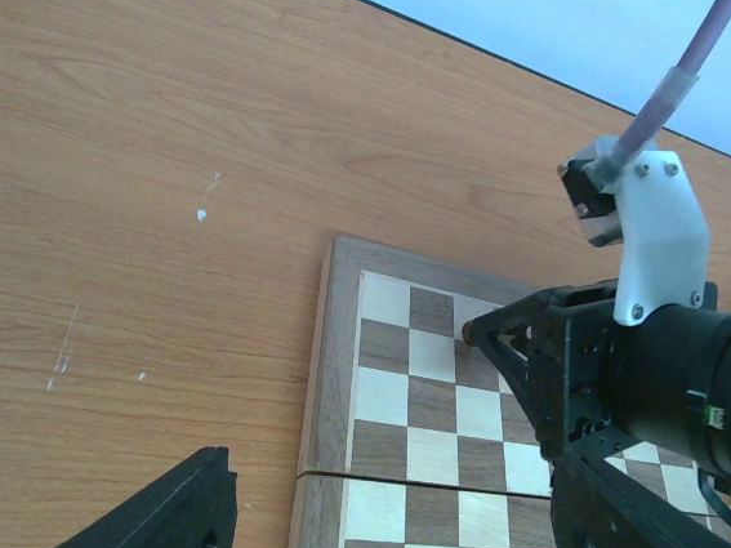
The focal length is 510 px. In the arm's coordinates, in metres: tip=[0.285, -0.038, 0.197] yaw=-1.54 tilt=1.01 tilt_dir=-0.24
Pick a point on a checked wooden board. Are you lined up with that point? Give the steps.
Checked wooden board: pixel (422, 498)
Going straight down, the gripper lands at: (246, 544)
Gap right in the picture ≈ 0.083 m
Gap up in the picture ≈ 0.023 m
Picture right, in the arm's axes = (cos(yaw), sin(yaw)) = (cos(-1.54), sin(-1.54)) = (0.031, -1.000)
Picture up, in the arm's axes = (-sin(yaw), cos(yaw)) = (1.000, 0.031)
Move = gap right × picture right + gap up × picture up = 0.083 × (0.031, -1.000) + 0.023 × (1.000, 0.031) = (0.026, -0.082) m
New position = tip + move = (0.285, -0.038) + (0.026, -0.082) = (0.311, -0.120) m
Distance to move = √(0.026² + (-0.082)²) = 0.086 m
Lined up (within 0.02 m)? 0.086 ≥ 0.02, so no
